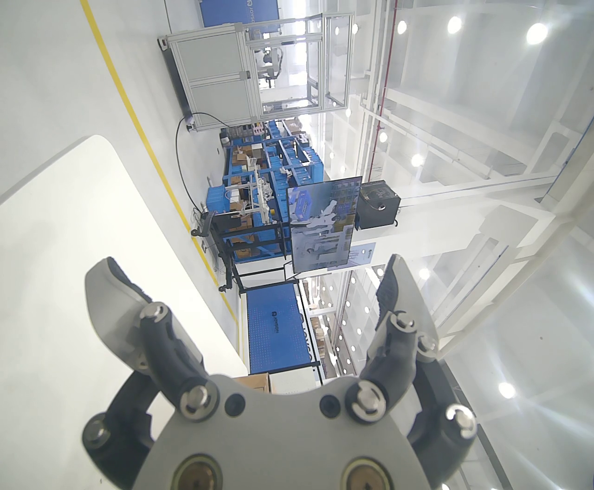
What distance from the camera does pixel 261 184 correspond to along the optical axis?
131.66 inches

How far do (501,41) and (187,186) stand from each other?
491.9 cm

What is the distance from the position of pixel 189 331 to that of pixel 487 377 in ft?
19.354

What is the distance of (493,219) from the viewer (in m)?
3.815

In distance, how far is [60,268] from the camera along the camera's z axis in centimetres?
19.2

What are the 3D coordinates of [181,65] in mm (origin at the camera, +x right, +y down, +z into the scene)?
(-1101, -1978, 2275)

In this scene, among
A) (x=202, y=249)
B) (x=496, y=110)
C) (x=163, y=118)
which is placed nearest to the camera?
(x=163, y=118)

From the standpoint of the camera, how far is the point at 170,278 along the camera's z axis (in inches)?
16.33

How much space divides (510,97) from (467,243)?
246.1 centimetres

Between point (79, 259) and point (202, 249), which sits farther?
point (202, 249)

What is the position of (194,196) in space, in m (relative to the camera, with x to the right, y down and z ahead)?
(-1.022, -0.595, 2.525)

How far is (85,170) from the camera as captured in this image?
23.7cm

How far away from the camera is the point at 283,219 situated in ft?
10.290

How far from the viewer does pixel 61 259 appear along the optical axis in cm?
19.4

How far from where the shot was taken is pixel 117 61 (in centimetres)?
134.3

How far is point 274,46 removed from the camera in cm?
257.5

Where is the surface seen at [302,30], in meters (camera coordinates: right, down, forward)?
(0.239, -2.844, 2.739)

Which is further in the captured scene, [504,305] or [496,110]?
[504,305]

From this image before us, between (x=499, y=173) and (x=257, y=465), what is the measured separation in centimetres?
539.7

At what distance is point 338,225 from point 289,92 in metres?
2.379

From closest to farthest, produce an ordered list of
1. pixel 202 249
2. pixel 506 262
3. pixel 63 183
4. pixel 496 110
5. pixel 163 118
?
pixel 63 183 → pixel 163 118 → pixel 202 249 → pixel 496 110 → pixel 506 262

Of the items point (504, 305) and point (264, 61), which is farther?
point (504, 305)

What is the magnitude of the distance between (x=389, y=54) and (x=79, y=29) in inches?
210.57
